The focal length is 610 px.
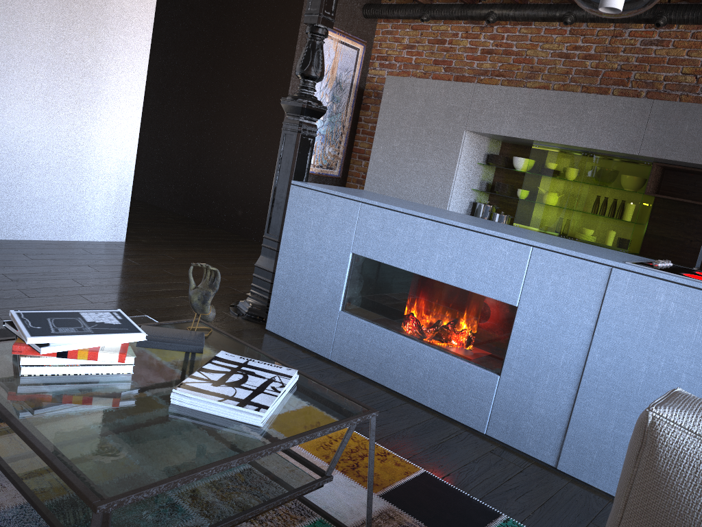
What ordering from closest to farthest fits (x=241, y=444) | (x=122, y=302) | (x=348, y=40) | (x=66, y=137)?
(x=241, y=444)
(x=122, y=302)
(x=66, y=137)
(x=348, y=40)

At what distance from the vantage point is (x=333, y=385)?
277cm

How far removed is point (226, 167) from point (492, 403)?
465 cm

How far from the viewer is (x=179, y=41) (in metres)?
6.91

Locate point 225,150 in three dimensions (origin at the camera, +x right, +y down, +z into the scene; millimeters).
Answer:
(-1325, -1236, 6438)

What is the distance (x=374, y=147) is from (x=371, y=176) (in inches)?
10.6

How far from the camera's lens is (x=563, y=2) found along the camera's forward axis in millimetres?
5286

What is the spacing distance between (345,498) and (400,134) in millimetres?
4161

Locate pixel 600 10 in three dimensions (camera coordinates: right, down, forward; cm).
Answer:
(97, -99, 235)

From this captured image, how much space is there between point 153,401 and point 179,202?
5.89 m

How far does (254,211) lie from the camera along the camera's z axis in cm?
617

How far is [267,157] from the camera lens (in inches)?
238

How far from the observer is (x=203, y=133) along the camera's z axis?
21.9 feet

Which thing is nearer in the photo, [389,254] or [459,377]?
[459,377]

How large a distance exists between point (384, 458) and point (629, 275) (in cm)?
109

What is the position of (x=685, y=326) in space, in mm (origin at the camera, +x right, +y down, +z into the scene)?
(1130, 199, 2056)

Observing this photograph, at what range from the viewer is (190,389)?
4.56ft

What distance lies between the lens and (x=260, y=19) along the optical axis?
607 centimetres

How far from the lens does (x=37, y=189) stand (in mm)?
4301

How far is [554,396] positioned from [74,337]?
1741 mm

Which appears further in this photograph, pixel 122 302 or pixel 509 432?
pixel 122 302

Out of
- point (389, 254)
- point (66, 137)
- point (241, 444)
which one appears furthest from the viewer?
point (66, 137)

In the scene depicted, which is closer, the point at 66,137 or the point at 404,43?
the point at 66,137
